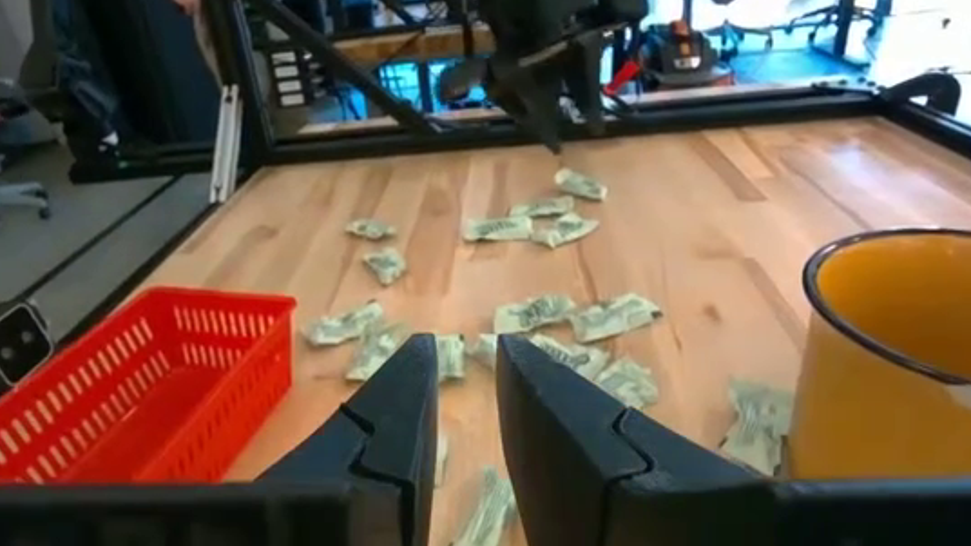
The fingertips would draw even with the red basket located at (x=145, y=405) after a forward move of 209 millimeters.
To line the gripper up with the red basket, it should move 178 millimeters to the left and 150 millimeters down.
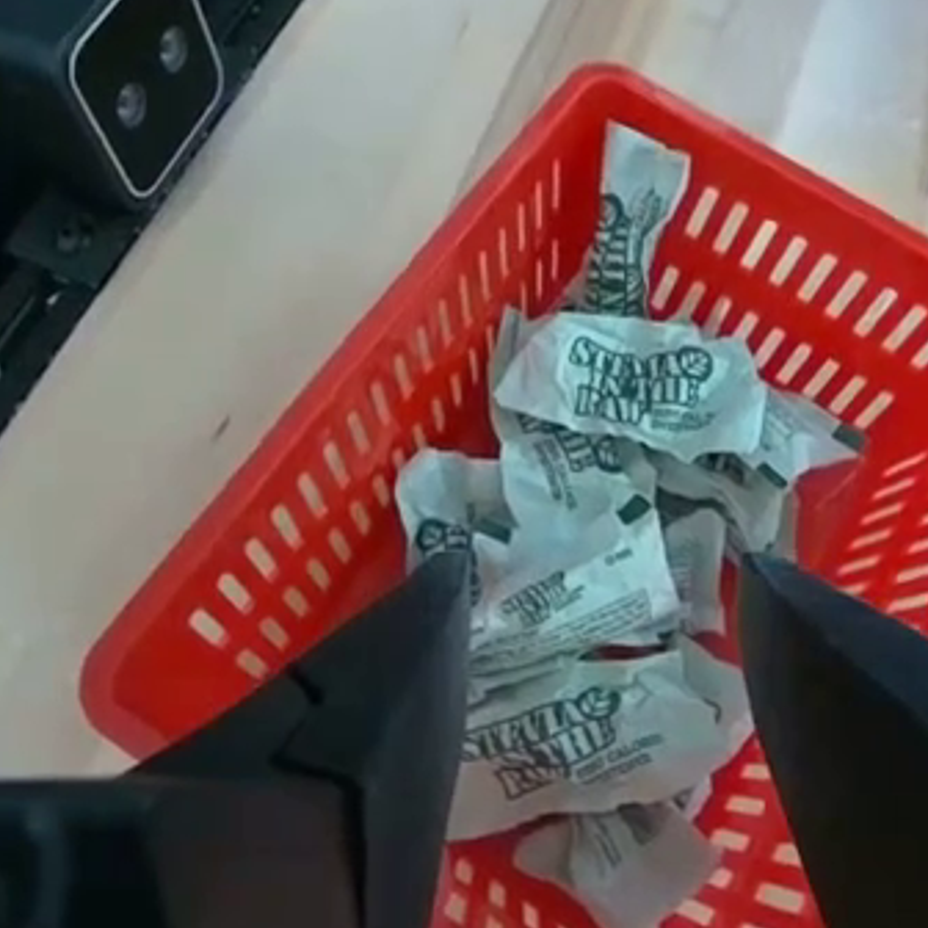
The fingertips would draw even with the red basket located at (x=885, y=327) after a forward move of 91 millimeters.
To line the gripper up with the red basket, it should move 62 millimeters to the right and 13 millimeters up.
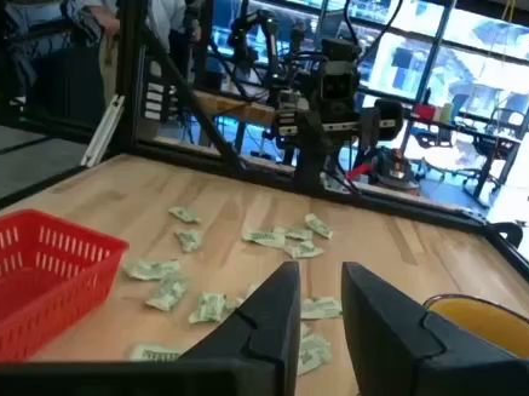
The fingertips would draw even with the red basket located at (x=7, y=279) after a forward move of 209 millimeters.
